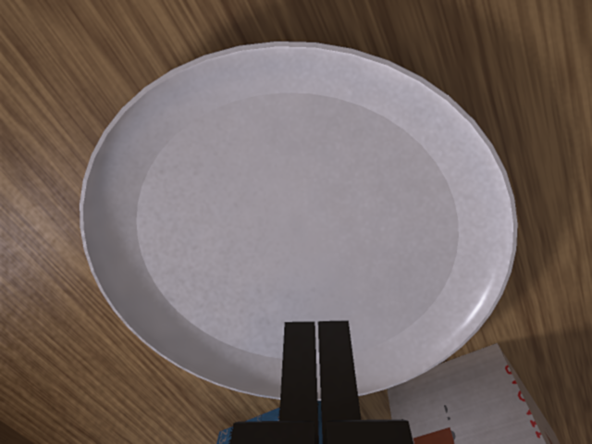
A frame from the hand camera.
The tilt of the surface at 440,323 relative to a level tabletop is 27 deg.
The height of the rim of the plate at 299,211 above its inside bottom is 0.7 in.
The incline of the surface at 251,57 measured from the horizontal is 43 deg.
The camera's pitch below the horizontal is 58 deg.
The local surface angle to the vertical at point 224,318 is 90 deg.
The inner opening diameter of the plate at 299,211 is 9.4 in.
